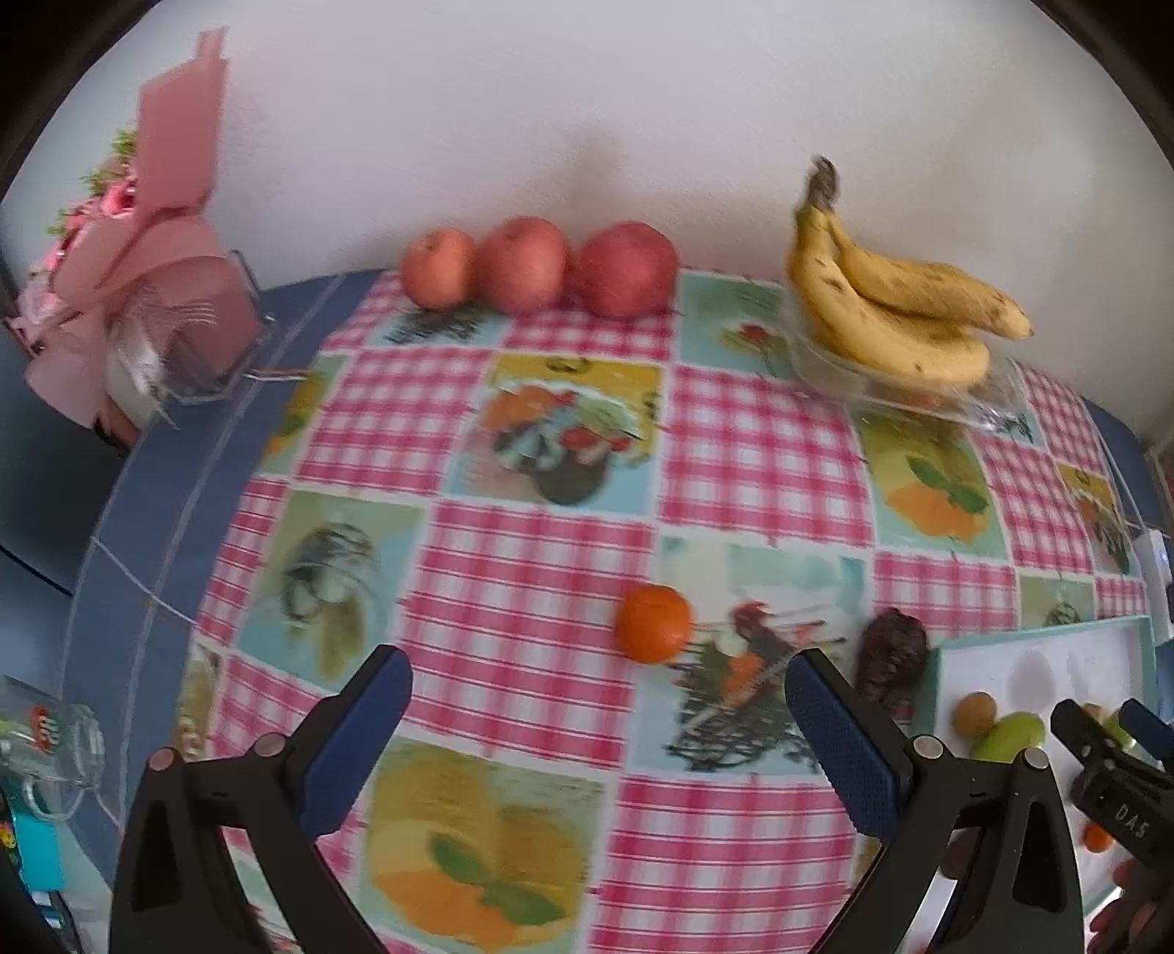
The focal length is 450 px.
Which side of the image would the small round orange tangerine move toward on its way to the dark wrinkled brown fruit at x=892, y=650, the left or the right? right
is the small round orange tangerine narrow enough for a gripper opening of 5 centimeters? yep
